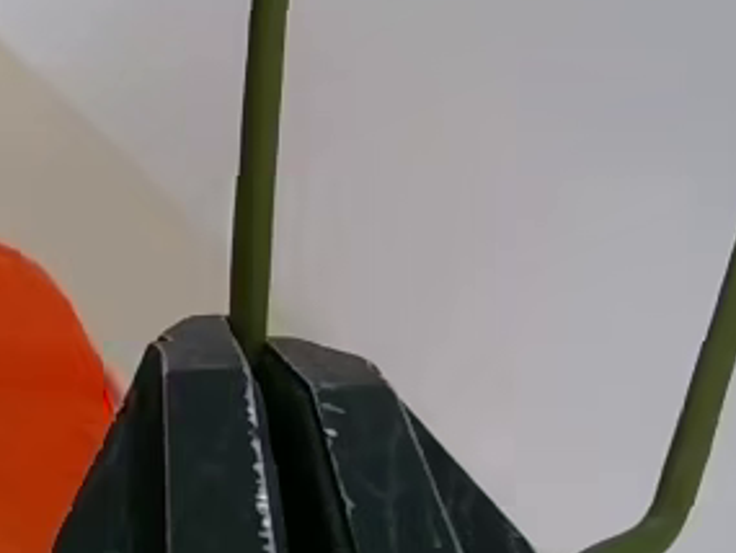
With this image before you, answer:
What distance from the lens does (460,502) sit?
70 millimetres

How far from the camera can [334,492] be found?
0.067 meters

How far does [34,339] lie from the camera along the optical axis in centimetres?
34.7

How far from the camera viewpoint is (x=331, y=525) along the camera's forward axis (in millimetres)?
65

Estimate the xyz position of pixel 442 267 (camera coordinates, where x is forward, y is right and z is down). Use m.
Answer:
(0.652, 0.044, -0.006)

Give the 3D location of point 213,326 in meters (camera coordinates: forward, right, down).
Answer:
(0.090, -0.014, 0.004)

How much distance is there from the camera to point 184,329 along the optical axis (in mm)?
89

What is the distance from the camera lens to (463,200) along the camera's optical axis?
640 mm

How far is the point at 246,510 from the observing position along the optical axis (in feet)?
0.211

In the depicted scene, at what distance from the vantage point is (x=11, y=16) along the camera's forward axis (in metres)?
0.707

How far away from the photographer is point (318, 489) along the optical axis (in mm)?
68
